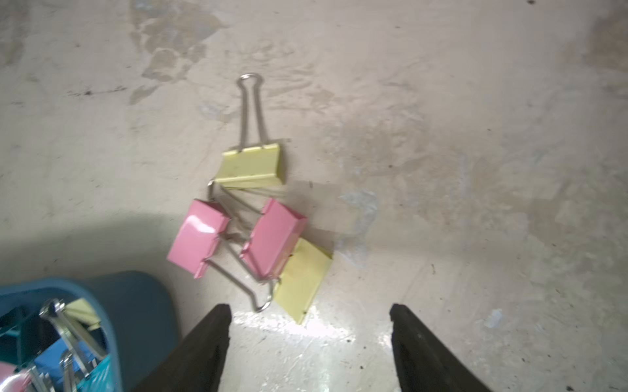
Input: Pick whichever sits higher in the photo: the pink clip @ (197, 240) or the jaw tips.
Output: The pink clip @ (197, 240)
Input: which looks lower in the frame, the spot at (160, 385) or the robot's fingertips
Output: The spot at (160, 385)
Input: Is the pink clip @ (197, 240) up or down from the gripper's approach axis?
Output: Down
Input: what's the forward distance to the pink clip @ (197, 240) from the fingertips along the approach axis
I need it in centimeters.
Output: Approximately 8 centimeters
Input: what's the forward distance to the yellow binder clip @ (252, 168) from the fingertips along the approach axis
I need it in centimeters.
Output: Approximately 11 centimeters
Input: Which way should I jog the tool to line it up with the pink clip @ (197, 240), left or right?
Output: Left
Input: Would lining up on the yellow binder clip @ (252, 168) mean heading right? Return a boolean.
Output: False
